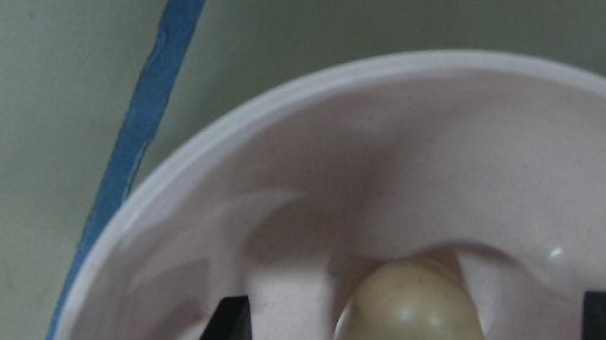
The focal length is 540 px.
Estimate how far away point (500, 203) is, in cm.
16.4
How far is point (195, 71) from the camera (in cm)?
16.0
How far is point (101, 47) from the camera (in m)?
0.157
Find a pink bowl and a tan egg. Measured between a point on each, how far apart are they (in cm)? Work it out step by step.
Pink bowl: at (462, 124), depth ≈ 15.9 cm
Tan egg: at (407, 330), depth ≈ 14.0 cm
Gap in the image plane ≈ 5.6 cm
Depth gap = 15.9 − 14.0 = 1.9 cm
Straight-line distance = √(gap in the image plane² + depth gap²) = √(5.6² + 1.9²) = 5.9 cm
